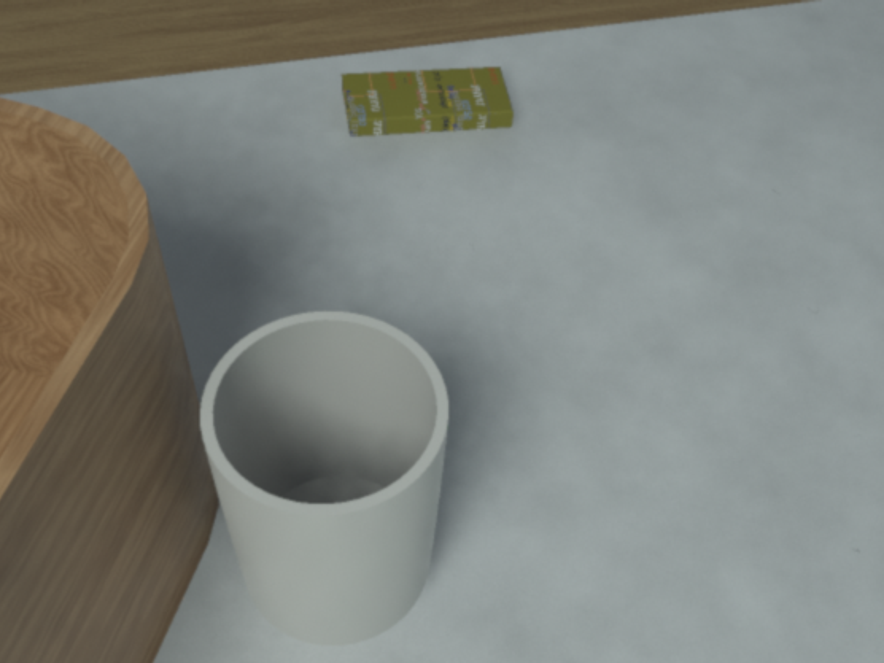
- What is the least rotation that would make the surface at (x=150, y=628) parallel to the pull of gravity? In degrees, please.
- ~0°
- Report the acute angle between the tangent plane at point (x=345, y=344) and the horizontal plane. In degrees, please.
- ~90°
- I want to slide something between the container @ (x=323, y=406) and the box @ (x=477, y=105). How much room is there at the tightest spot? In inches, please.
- ~7.4 inches
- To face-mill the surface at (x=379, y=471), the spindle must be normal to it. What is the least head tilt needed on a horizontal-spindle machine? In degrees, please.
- ~2°
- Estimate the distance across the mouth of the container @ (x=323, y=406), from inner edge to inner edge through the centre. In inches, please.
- ~2.5 inches
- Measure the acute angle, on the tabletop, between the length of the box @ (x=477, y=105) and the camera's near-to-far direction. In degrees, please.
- ~77°
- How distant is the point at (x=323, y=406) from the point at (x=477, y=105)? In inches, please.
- ~8.6 inches
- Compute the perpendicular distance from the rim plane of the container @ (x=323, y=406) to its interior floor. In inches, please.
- ~3.6 inches
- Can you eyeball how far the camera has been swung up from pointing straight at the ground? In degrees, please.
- ~38°
